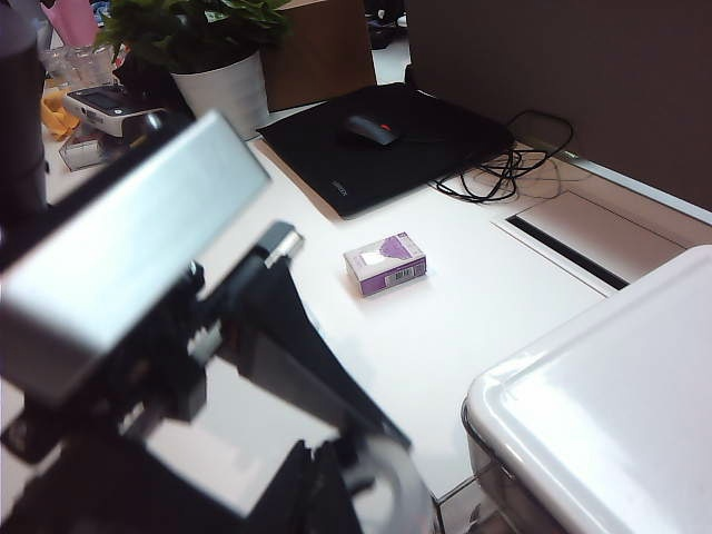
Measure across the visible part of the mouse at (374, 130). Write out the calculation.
Physical span ~ 9.2 cm
Endpoints: (342, 123), (399, 136)
Span in the image = sqrt((399 - 342)**2 + (136 - 123)**2) = 58 px
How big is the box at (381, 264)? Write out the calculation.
Physical span ~ 7.7 cm
Endpoints: (352, 275), (421, 250)
Span in the image = sqrt((421 - 352)**2 + (275 - 250)**2) = 73 px
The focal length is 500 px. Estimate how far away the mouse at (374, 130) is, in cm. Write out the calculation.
Depth = focal length * physical span / span in the image = 500 * 9.2 / 58 = 79.3 cm
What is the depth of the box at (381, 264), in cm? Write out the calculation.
Depth = focal length * physical span / span in the image = 500 * 7.7 / 73 = 52.7 cm
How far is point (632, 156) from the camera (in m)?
0.551
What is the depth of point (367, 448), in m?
0.184
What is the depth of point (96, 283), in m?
0.103
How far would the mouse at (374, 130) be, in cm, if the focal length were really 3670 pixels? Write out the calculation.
Depth = focal length * physical span / span in the image = 3670 * 9.2 / 58 = 582.1 cm
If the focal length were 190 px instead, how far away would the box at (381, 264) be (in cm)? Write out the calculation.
Depth = focal length * physical span / span in the image = 190 * 7.7 / 73 = 20.0 cm
